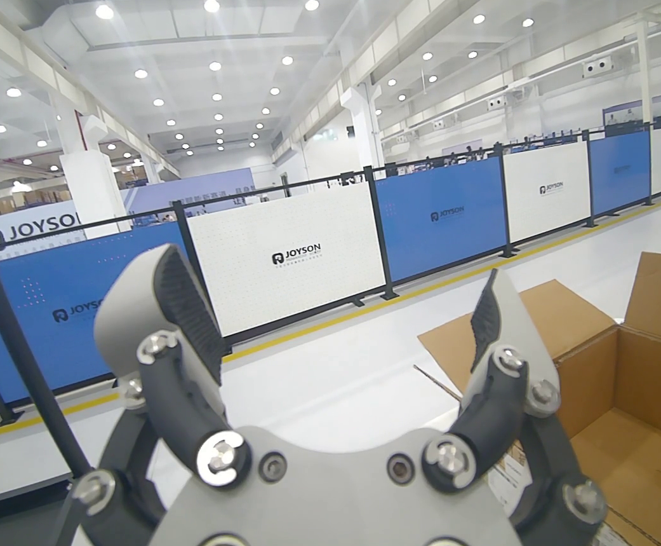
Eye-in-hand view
how far away is the spot at pixel (496, 32) from the camera in this shot
Give it in meters. No need to be exact. Approximately 6.3 meters
how far away is the spot at pixel (606, 295) from the camera in this shot
Give it in meters. No need to be exact. Approximately 2.0 meters
how far away is the spot at pixel (167, 134) from the camera in this shot
Give it in meters. No need to be exact. Approximately 7.2 meters
how far away is the spot at pixel (120, 13) from the camera in this shot
Give it in meters. No need to be exact. Approximately 4.5 meters
how far away is the spot at pixel (279, 205) from the camera in this shot
Give it in meters. No need to be exact. Approximately 2.3 meters
how far away is the spot at pixel (460, 81) from the camera in this shot
Give it in meters. No need to be exact. Approximately 7.4 meters
depth of the spot at pixel (451, 301)
Give it in meters. No need to be exact. Approximately 2.4 meters
